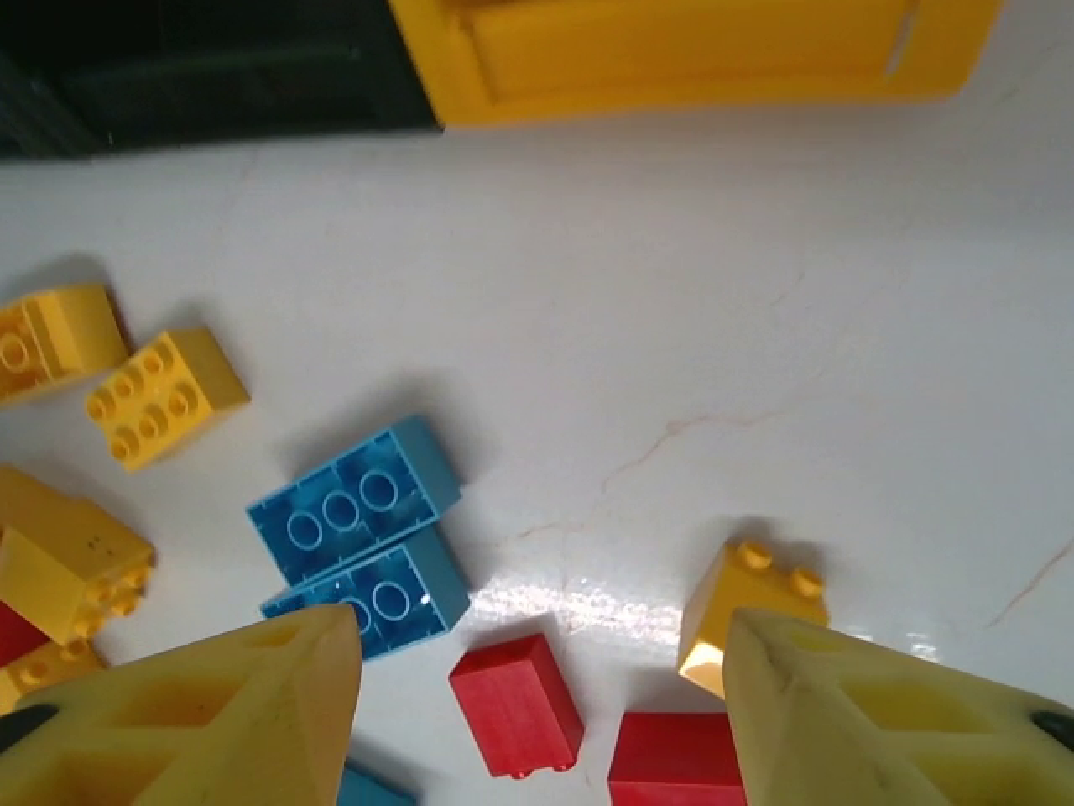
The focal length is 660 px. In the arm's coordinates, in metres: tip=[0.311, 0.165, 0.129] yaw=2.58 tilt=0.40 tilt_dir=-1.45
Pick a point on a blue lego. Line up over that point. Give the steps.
Blue lego: at (405, 591)
Spot straight below the gripper: (638, 457)
Offset right in the picture ≈ -0.069 m
Offset up in the picture ≈ -0.042 m
Picture right, in the arm's axes = (cos(yaw), sin(yaw)) = (cos(2.58), sin(2.58)) = (-0.846, 0.533)
Picture up, in the arm's axes = (-sin(yaw), cos(yaw)) = (-0.533, -0.846)
Move = offset right × picture right + offset up × picture up = -0.069 × (-0.846, 0.533) + (-0.042) × (-0.533, -0.846) = (0.081, -0.001) m
Target = tip + move = (0.311, 0.165) + (0.081, -0.001) = (0.392, 0.164) m
Distance to move = √(0.081² + (-0.001)²) = 0.081 m
Already lined up (within 0.02 m)? 0.081 ≥ 0.02, so no
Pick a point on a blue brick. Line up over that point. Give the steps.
Blue brick: at (393, 486)
Spot straight below the gripper: (638, 457)
Offset right in the picture ≈ -0.077 m
Offset up in the picture ≈ -0.012 m
Picture right, in the arm's axes = (cos(yaw), sin(yaw)) = (cos(2.58), sin(2.58)) = (-0.846, 0.533)
Picture up, in the arm's axes = (-sin(yaw), cos(yaw)) = (-0.533, -0.846)
Move = offset right × picture right + offset up × picture up = -0.077 × (-0.846, 0.533) + (-0.012) × (-0.533, -0.846) = (0.072, -0.031) m
Target = tip + move = (0.311, 0.165) + (0.072, -0.031) = (0.383, 0.134) m
Distance to move = √(0.072² + (-0.031)²) = 0.078 m
Already lined up (within 0.02 m)? 0.078 ≥ 0.02, so no
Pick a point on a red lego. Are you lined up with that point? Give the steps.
Red lego: at (516, 704)
Spot straight below the gripper: (638, 457)
Offset right in the picture ≈ -0.037 m
Offset up in the picture ≈ -0.081 m
Picture right, in the arm's axes = (cos(yaw), sin(yaw)) = (cos(2.58), sin(2.58)) = (-0.846, 0.533)
Picture up, in the arm's axes = (-sin(yaw), cos(yaw)) = (-0.533, -0.846)
Move = offset right × picture right + offset up × picture up = -0.037 × (-0.846, 0.533) + (-0.081) × (-0.533, -0.846) = (0.074, 0.049) m
Target = tip + move = (0.311, 0.165) + (0.074, 0.049) = (0.385, 0.214) m
Distance to move = √(0.074² + 0.049²) = 0.089 m
Lined up (within 0.02 m)? 0.089 ≥ 0.02, so no
